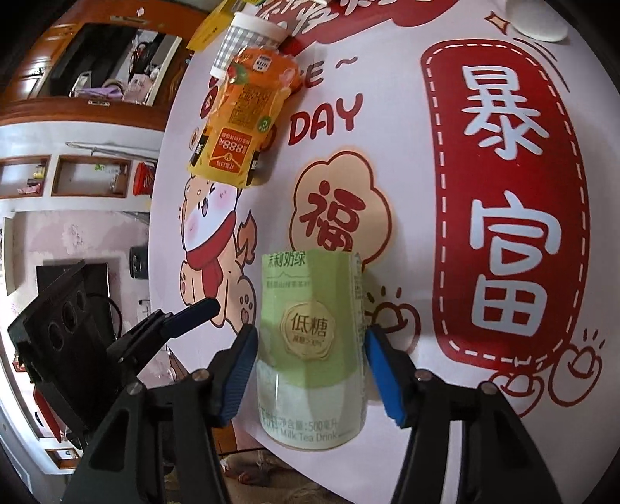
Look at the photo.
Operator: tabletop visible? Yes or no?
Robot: Yes
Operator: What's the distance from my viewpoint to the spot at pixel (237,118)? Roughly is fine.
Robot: 6 inches
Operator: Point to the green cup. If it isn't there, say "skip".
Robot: (312,349)
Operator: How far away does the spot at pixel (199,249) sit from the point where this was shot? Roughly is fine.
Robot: 11 inches
